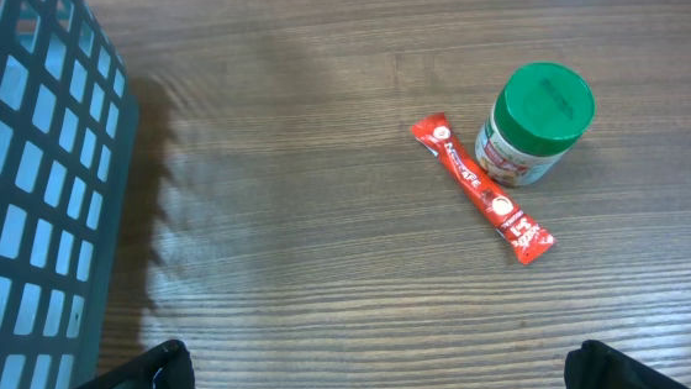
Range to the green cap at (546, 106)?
It's 282 mm away.
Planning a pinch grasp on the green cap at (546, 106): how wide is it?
Probably around 62 mm.
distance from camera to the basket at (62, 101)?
241 mm, roughly.
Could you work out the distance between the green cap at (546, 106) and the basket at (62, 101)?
Looks like 313 mm.
